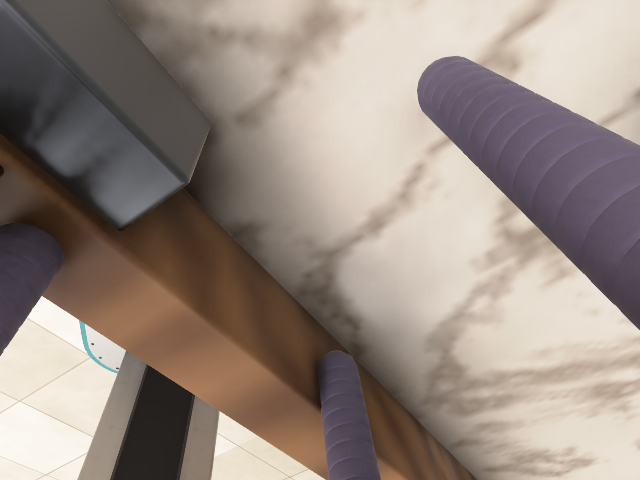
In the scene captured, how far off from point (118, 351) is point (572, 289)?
3.776 feet

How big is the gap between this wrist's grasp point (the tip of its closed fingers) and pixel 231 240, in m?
0.032

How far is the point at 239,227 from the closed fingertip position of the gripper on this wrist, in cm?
3.2

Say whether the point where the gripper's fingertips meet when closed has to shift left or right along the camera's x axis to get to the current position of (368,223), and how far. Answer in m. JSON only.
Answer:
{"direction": "right", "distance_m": 0.032}

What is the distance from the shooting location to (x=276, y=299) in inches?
6.70

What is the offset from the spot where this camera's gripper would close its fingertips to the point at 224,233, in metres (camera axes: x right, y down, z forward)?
(-0.025, 0.000, 0.020)

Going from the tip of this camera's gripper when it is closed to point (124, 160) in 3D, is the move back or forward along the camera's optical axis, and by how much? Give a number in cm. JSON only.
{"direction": "back", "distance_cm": 4.2}

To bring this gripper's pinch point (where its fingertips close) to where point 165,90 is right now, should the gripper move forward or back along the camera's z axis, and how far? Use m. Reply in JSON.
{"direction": "back", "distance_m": 0.022}

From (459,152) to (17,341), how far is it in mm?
1695

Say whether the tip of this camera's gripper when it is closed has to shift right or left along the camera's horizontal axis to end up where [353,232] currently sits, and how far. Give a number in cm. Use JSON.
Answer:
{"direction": "right", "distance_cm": 2.6}

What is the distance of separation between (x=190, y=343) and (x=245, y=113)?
0.253 feet

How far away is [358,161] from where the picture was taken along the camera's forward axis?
153 mm

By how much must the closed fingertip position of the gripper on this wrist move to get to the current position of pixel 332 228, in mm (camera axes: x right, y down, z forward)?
(17, -2, 28)

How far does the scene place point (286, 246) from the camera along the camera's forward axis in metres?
0.172

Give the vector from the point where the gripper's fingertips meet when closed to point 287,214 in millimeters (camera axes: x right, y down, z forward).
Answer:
(-1, -8, 23)

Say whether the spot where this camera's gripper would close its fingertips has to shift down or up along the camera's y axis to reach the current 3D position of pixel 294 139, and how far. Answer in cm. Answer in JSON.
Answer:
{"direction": "up", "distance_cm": 3.3}

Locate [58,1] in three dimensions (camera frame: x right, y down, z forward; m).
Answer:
(-0.059, -0.054, 0.093)

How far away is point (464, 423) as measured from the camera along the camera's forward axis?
0.263 meters

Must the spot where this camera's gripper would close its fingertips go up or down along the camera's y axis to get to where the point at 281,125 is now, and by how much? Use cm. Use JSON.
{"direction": "up", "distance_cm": 3.7}

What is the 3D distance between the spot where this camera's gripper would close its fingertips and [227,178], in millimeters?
32
